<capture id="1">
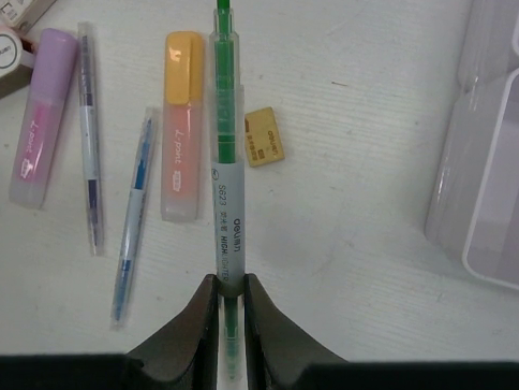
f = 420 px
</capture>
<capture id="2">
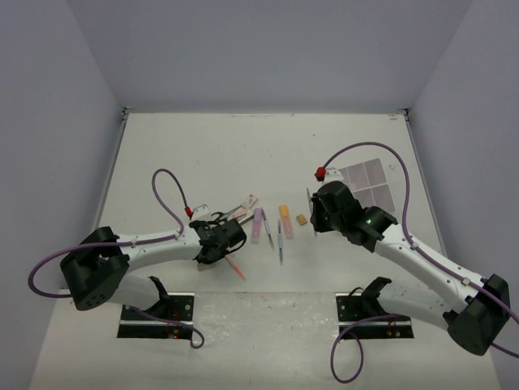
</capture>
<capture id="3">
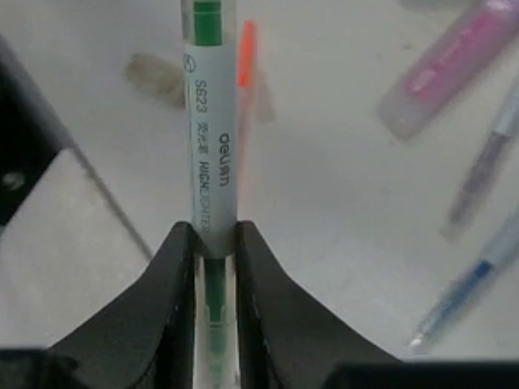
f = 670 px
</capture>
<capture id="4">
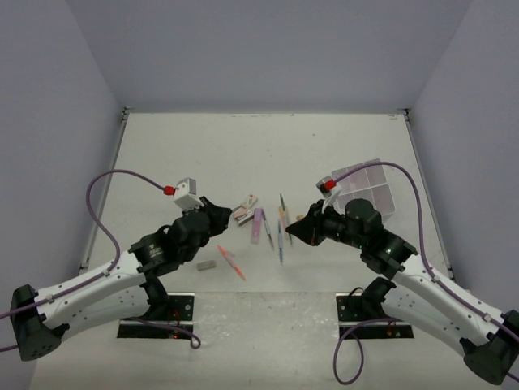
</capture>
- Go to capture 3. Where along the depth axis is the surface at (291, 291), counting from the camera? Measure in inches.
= 4.1
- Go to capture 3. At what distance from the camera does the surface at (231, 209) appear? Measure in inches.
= 5.3
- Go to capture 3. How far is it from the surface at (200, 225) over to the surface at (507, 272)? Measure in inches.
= 8.1
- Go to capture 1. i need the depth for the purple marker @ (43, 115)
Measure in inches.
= 10.5
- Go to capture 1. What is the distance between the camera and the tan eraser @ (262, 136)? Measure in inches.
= 10.2
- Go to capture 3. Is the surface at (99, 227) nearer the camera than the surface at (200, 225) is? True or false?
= False
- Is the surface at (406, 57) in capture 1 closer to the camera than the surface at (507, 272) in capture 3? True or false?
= True
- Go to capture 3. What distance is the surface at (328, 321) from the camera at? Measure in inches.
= 3.6
